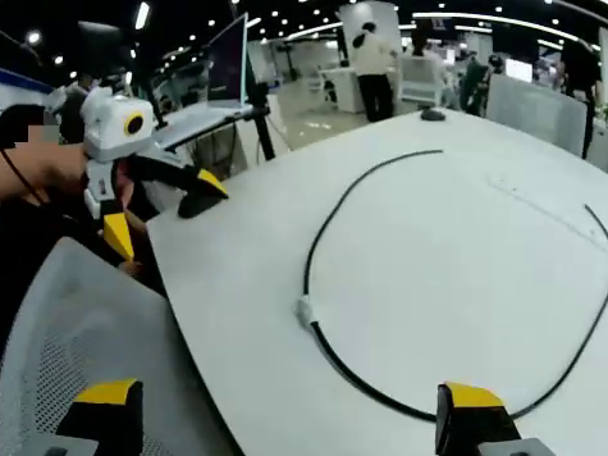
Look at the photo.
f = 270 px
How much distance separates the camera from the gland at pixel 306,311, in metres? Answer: About 0.268 metres
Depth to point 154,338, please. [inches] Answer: About 10.2 inches
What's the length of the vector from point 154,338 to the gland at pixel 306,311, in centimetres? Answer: About 18.1 centimetres
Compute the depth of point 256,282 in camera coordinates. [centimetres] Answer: About 33.2 centimetres
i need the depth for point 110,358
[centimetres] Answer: About 18.7 centimetres
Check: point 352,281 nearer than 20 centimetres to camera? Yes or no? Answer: No
